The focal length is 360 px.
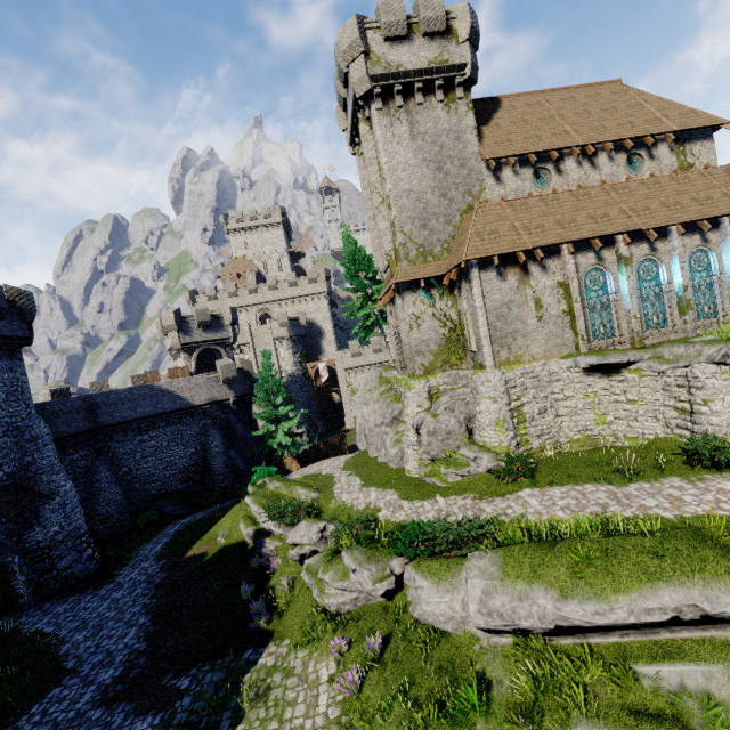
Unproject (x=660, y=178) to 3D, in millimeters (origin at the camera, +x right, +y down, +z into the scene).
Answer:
(16713, -10530, 20609)

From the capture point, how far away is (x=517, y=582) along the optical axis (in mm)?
9070

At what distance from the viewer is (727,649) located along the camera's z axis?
23.8ft

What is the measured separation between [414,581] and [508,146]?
22984 millimetres

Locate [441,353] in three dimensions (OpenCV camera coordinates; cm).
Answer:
(450, -70, 2131)

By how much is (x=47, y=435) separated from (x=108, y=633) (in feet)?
41.7

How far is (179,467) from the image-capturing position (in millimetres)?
31125

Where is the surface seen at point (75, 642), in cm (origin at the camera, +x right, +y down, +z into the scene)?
(-1219, 1171, 1538)

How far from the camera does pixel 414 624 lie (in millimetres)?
11609

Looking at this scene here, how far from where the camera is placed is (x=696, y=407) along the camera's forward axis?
47.2ft

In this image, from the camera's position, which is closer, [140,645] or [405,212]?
[140,645]

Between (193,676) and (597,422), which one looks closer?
(193,676)

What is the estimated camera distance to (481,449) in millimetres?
17250

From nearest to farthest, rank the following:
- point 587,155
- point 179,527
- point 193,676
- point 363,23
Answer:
1. point 193,676
2. point 363,23
3. point 587,155
4. point 179,527

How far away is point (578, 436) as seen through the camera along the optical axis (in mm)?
17625

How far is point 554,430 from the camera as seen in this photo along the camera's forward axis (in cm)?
1789

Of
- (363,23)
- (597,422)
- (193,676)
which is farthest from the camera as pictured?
(363,23)

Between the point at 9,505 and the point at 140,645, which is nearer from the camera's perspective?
the point at 140,645

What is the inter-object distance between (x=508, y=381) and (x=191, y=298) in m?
49.5

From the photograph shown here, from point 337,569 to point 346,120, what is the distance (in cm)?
2809

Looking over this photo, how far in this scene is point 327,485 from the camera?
21672 mm

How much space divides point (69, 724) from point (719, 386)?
2513 centimetres

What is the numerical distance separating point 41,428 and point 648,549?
28.9 m
